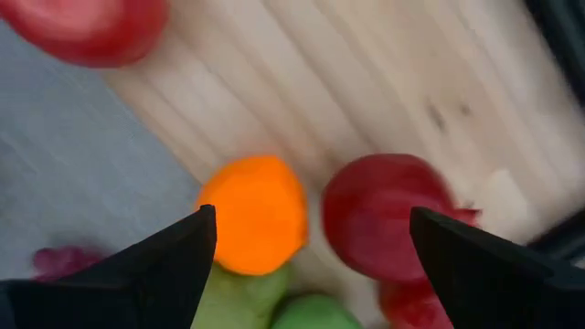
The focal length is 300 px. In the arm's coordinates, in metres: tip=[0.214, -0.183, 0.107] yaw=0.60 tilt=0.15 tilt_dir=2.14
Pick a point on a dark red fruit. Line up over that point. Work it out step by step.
Dark red fruit: pixel (388, 215)
Where the gripper would land: (304, 159)
Offset right in the picture ≈ 0.042 m
Offset up in the picture ≈ -0.017 m
Picture right, in the arm's axes = (cos(yaw), sin(yaw)) = (cos(0.60), sin(0.60)) = (0.825, 0.565)
Picture up, in the arm's axes = (-sin(yaw), cos(yaw)) = (-0.565, 0.825)
Move = offset right × picture right + offset up × picture up = 0.042 × (0.825, 0.565) + (-0.017) × (-0.565, 0.825) = (0.044, 0.010) m
New position = tip + move = (0.214, -0.183) + (0.044, 0.010) = (0.258, -0.173) m
Length of the move = √(0.044² + 0.010²) = 0.045 m
Lined up before the move (within 0.02 m)? 0.045 ≥ 0.02, so no
